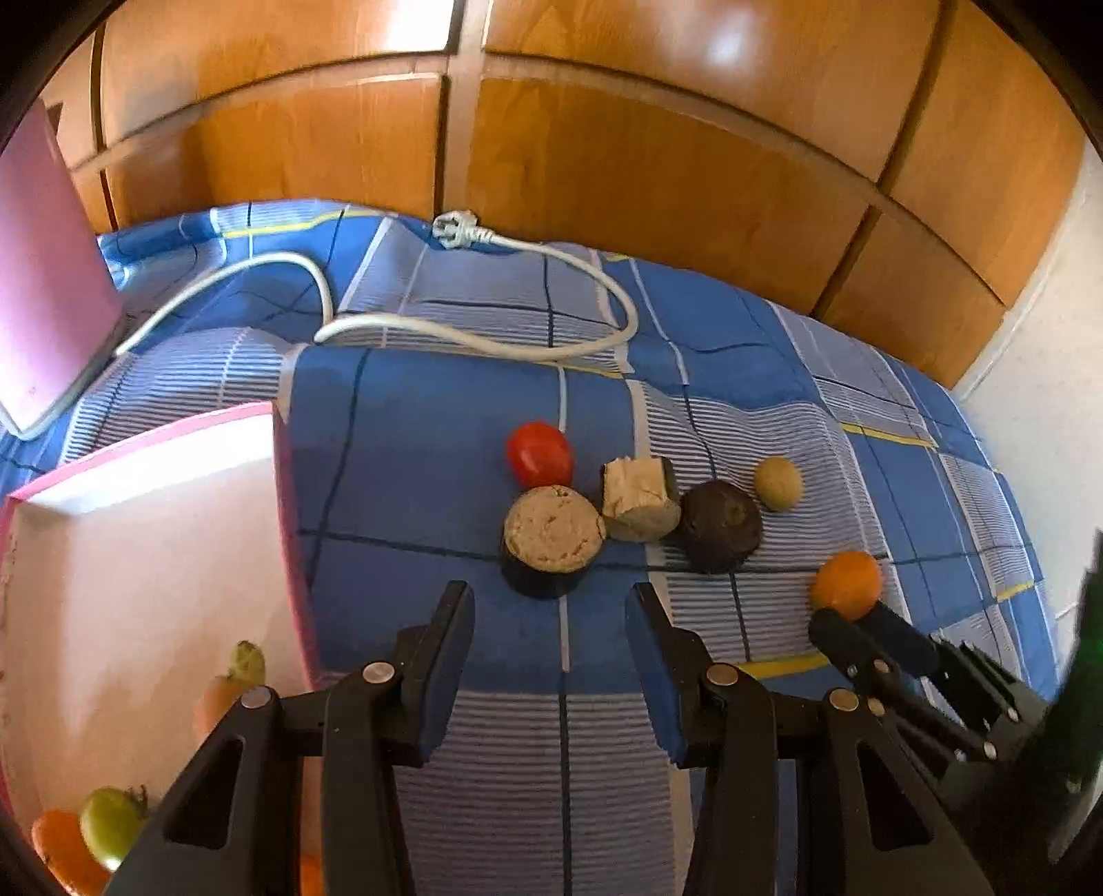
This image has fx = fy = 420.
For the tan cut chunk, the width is 2.8 cm.
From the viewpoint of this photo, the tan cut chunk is 15.4 cm away.
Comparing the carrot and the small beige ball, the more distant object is the small beige ball.
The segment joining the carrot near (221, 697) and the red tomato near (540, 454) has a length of 14.1 cm.
